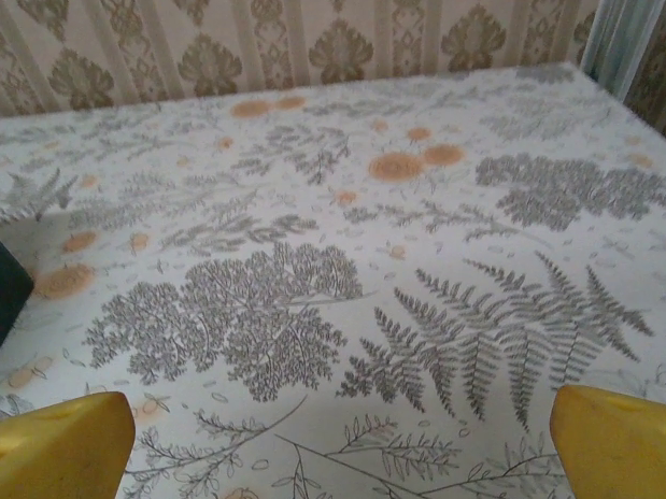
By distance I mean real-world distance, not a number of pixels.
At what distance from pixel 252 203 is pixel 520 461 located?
229mm

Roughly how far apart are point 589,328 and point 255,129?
31.2 centimetres

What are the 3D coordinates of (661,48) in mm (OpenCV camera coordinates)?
(316, -193, 399)

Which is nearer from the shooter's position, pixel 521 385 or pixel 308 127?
pixel 521 385

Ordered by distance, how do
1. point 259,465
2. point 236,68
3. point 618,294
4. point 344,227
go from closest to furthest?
point 259,465
point 618,294
point 344,227
point 236,68

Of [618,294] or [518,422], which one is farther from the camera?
[618,294]

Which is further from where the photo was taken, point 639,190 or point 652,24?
point 652,24

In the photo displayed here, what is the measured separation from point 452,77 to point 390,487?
40.1 cm

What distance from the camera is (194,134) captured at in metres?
0.395

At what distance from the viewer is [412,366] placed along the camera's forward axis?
202 mm

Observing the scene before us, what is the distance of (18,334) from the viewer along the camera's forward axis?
237 mm

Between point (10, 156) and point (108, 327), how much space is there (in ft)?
0.898

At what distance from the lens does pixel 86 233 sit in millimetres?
300

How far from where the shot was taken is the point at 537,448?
17.0 cm

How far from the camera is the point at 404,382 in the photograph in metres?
0.197

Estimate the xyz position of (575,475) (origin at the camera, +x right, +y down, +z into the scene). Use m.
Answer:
(0.050, 0.047, 0.086)

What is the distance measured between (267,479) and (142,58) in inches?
17.23

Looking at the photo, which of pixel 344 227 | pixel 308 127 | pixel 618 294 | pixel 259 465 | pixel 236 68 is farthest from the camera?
pixel 236 68

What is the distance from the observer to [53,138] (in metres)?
0.416

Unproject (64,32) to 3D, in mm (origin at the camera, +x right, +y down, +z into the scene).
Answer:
(-272, -219, 423)

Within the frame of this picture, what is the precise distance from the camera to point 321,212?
294 millimetres

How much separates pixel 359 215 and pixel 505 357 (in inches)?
5.21

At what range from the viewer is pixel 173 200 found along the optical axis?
32.0 cm
